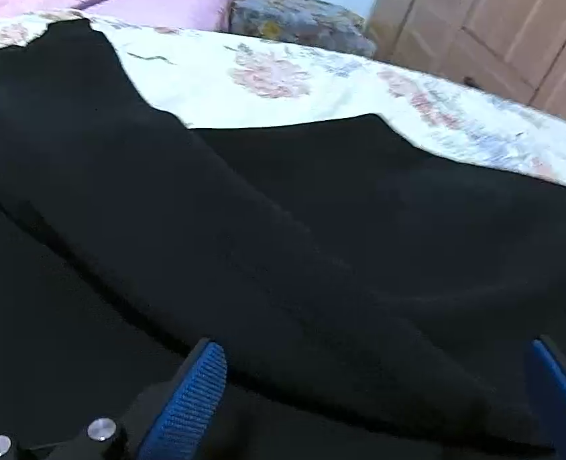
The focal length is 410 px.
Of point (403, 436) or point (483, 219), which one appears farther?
point (483, 219)

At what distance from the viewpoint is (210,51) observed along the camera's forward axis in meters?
0.421

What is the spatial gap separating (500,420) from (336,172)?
18.8cm

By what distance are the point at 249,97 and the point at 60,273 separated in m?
0.243

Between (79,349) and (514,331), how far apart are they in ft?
0.750

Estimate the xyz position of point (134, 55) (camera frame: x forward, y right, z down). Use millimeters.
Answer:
(387, -163, -177)

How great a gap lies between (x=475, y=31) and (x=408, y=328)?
3.306 ft

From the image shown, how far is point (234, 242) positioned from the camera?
0.192 metres

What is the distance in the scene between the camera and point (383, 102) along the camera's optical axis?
423 millimetres

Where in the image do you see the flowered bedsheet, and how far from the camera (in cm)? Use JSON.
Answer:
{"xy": [278, 74], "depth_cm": 41.5}

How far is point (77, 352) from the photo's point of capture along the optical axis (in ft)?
0.534

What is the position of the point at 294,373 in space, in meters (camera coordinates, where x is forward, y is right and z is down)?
(0.165, 0.003, 0.059)

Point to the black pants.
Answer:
(312, 249)

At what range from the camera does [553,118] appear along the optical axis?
1.901 ft

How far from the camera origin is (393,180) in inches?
11.21

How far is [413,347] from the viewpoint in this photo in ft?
0.546

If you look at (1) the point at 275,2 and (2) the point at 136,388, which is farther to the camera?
(1) the point at 275,2

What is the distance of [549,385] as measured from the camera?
83 millimetres

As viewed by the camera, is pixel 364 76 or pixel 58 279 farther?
pixel 364 76
